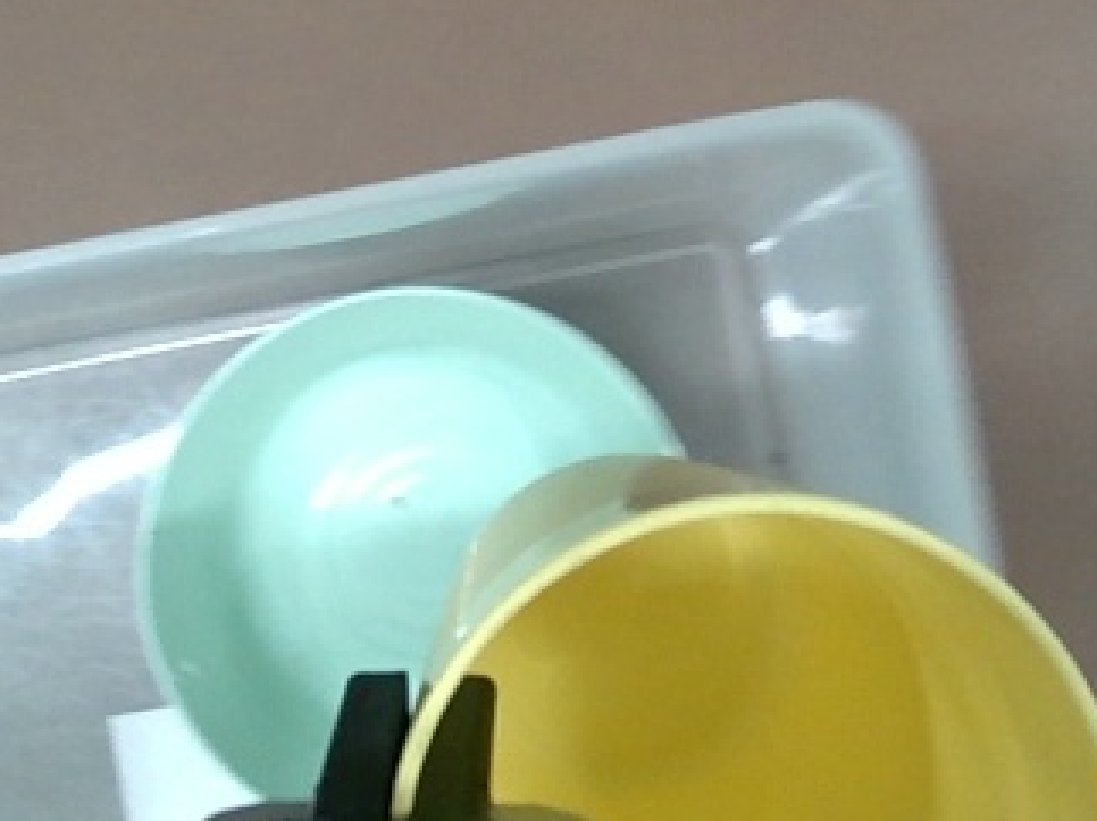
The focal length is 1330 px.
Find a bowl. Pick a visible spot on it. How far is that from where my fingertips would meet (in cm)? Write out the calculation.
Where the fingertips would meet: pixel (415, 803), depth ~ 16.4 cm
Bowl: pixel (335, 529), depth ~ 31.8 cm
Ahead = object depth - fingertip depth = 31.8 - 16.4 = 15.4 cm
Right of the fingertips ~ -2.9 cm
Down from the fingertips ~ -0.8 cm
Total distance = sqrt(ahead**2 + right**2 + down**2) = sqrt(15.4**2 + (-2.9)**2 + (-0.8)**2) = 15.7 cm
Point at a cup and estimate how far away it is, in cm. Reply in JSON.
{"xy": [781, 751], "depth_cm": 19.9}
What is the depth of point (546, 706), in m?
0.21
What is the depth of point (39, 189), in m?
0.33
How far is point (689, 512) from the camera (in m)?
0.14
